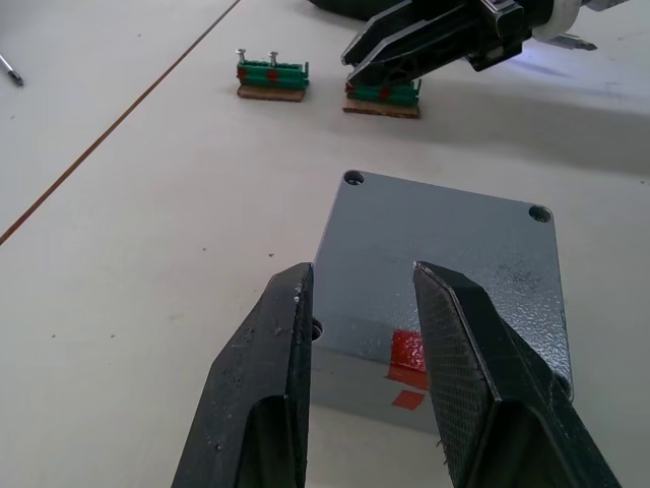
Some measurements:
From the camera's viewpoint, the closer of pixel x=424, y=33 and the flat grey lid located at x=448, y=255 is the flat grey lid located at x=448, y=255.
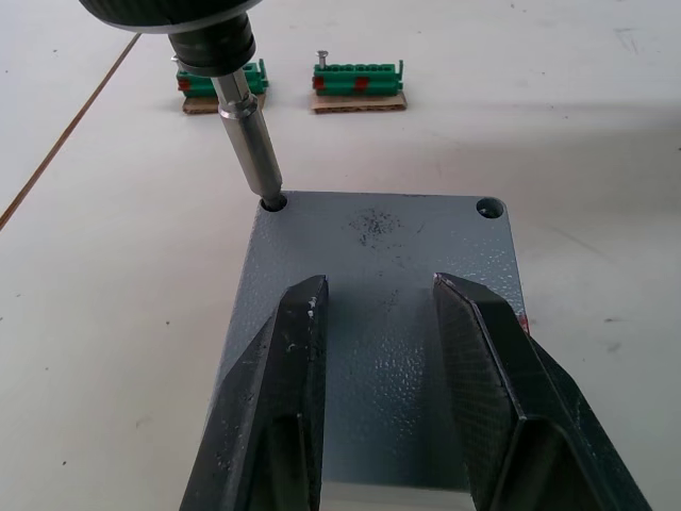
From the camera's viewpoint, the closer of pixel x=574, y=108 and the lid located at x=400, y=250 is the lid located at x=400, y=250.
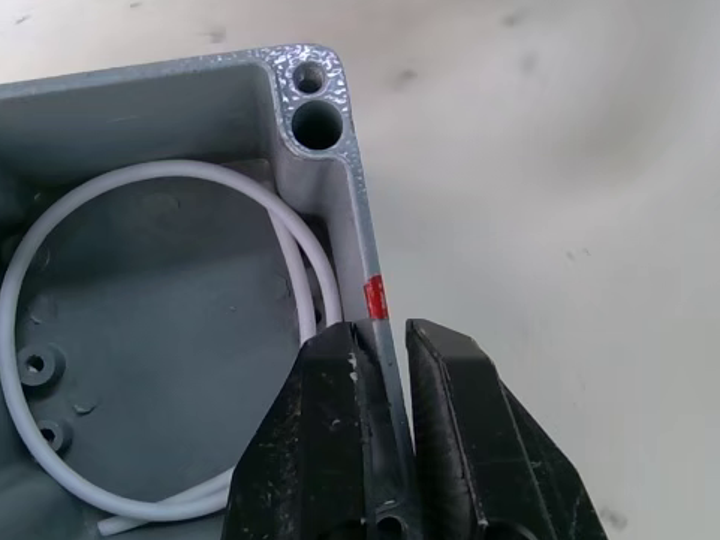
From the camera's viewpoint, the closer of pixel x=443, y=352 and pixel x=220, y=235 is pixel x=443, y=352.
